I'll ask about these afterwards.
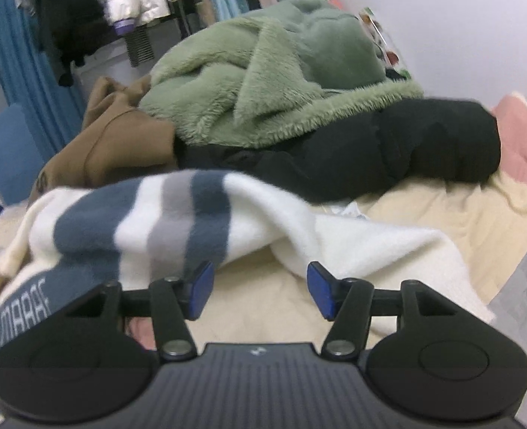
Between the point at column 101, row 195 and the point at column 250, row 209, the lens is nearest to the point at column 250, row 209.
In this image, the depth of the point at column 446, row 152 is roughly 10.1 inches.
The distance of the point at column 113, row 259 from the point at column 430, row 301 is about 10.1 inches.
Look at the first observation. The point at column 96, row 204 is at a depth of 9.8 inches.
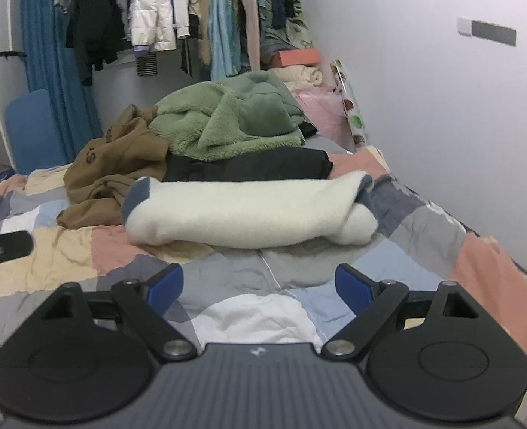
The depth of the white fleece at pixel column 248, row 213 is 21.1 inches.
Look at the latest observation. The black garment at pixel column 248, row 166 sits 28.7 inches from the camera.
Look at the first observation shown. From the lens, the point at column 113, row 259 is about 9.3 inches away.
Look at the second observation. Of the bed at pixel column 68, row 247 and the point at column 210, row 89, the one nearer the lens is the bed at pixel column 68, row 247.
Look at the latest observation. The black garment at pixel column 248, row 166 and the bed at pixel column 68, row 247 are 20.3 inches apart.
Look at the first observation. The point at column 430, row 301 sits 2.9 inches from the camera.
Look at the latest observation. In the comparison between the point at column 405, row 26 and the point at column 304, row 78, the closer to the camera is the point at column 405, row 26.
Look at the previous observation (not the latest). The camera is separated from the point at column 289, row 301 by 9.5 inches.
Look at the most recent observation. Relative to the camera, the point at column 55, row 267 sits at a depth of 19.4 inches.
